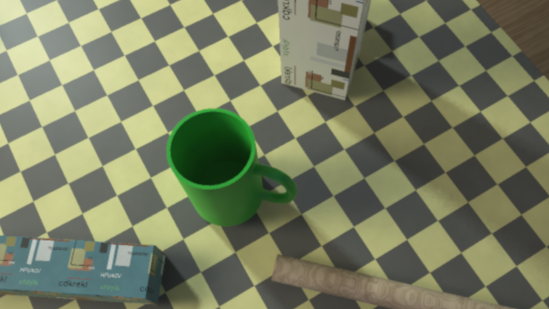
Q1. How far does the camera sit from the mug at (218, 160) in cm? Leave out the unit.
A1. 49.9

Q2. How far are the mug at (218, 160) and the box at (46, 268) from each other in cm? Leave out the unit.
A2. 18.2

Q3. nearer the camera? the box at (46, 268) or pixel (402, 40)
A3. box at (46, 268)

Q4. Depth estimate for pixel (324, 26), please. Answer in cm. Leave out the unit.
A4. 43.5

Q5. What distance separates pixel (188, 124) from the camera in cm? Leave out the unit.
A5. 41.4

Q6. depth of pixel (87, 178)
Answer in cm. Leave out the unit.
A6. 50.7

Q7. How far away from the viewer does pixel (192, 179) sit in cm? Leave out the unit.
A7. 48.0

